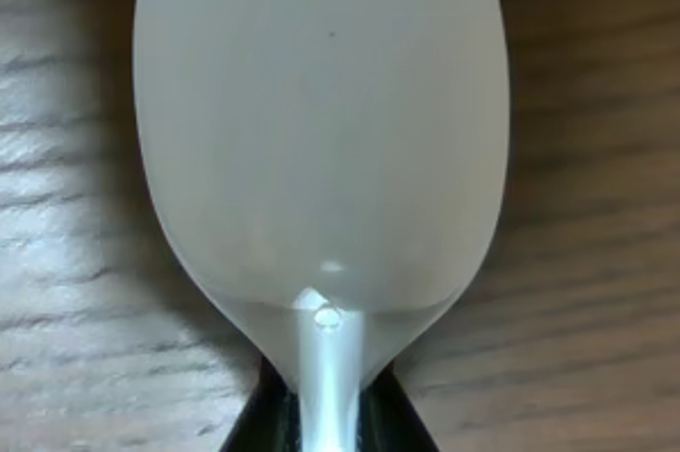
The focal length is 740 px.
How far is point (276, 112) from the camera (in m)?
0.078
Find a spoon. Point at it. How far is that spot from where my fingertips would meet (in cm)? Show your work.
Where the fingertips would meet: at (310, 433), depth: about 9.5 cm
Spoon: at (321, 42), depth: about 7.5 cm
Forward = object depth - fingertip depth = 7.5 - 9.5 = -2.0 cm
Right of the fingertips: about 0.1 cm
Down from the fingertips: about -4.7 cm
Total distance = sqrt(forward^2 + right^2 + down^2) = sqrt((-2.0)^2 + 0.1^2 + (-4.7)^2) = 5.1 cm
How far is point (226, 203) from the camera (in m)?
0.083
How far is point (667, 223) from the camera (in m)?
0.084
